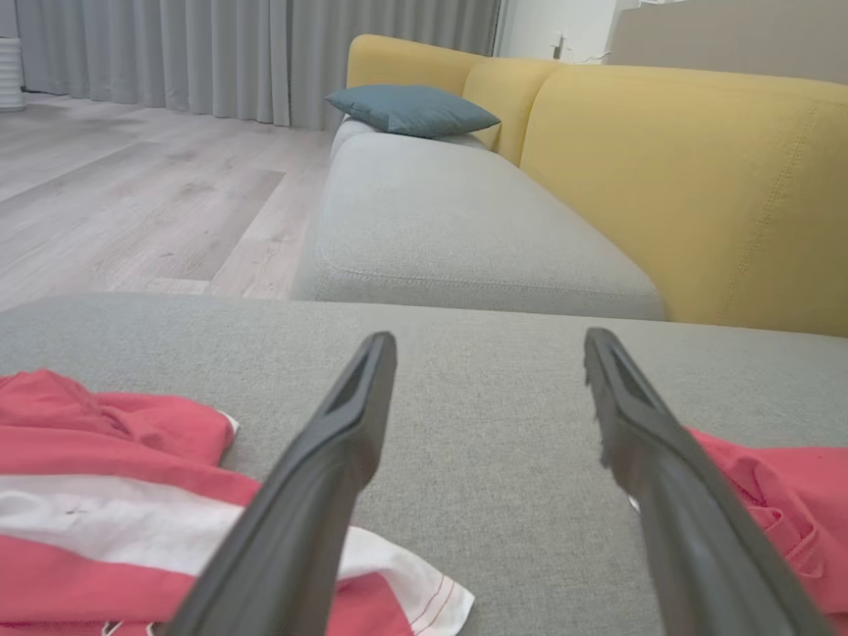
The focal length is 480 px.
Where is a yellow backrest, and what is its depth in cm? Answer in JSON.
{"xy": [750, 178], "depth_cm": 67.6}
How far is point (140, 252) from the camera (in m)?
1.27
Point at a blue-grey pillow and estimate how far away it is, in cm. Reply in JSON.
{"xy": [405, 109], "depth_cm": 163.4}
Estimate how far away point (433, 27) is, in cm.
339.7
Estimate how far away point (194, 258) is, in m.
1.30
